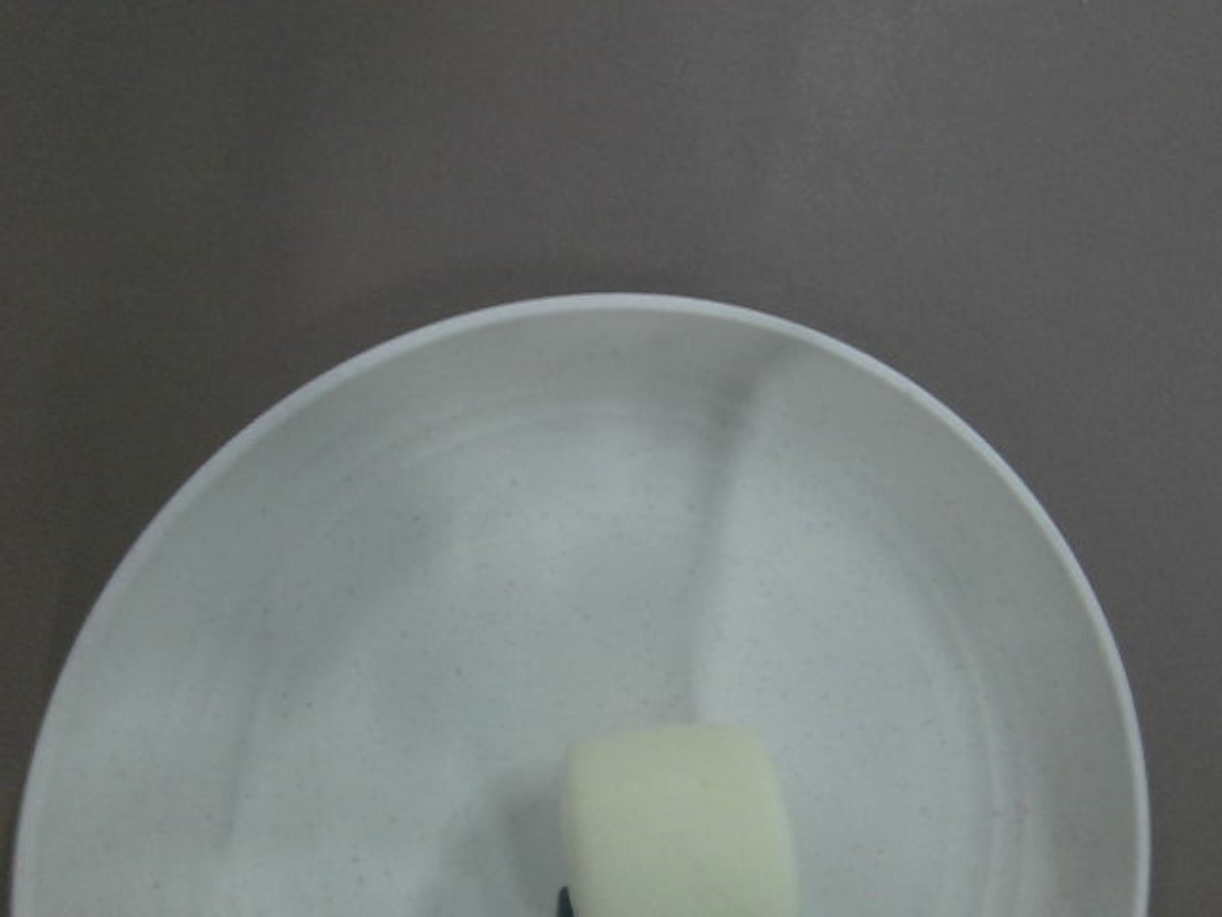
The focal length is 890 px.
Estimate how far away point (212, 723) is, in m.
0.170
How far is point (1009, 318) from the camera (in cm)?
20.8
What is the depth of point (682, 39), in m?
0.201
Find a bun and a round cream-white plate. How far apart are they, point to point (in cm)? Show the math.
Bun: at (678, 828), depth ≈ 12.1 cm
Round cream-white plate: at (382, 572), depth ≈ 18.2 cm
Difference across the image ≈ 6.2 cm
Depth difference = 18.2 − 12.1 = 6.1 cm
Straight-line distance = √(difference across the image² + depth difference²) = √(6.2² + 6.1²) = 8.7 cm
